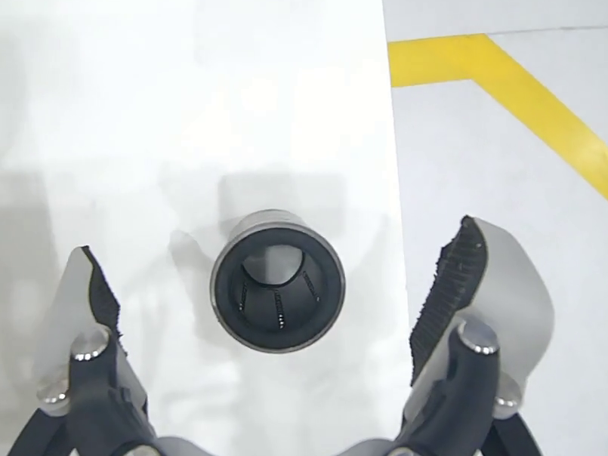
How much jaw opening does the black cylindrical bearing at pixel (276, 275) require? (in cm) 4.9cm
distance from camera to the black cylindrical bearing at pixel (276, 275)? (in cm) 19.3cm
